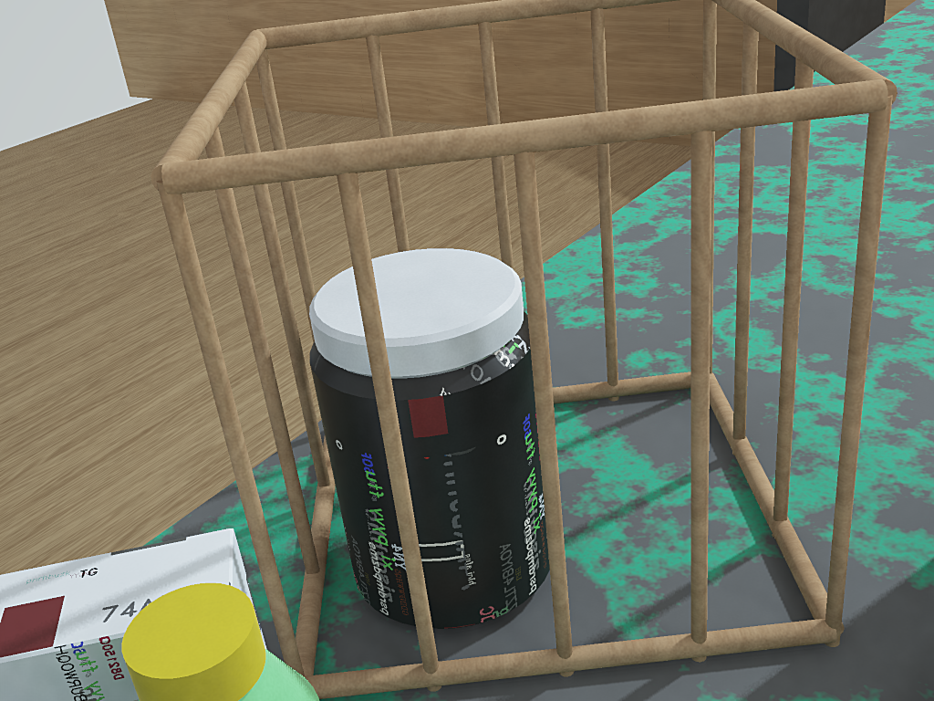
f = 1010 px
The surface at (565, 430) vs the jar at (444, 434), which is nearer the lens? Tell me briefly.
Pretty sure it's the jar at (444, 434).

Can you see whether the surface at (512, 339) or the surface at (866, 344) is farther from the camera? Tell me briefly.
The surface at (512, 339) is the more distant one.

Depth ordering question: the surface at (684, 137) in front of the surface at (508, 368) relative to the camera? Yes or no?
No

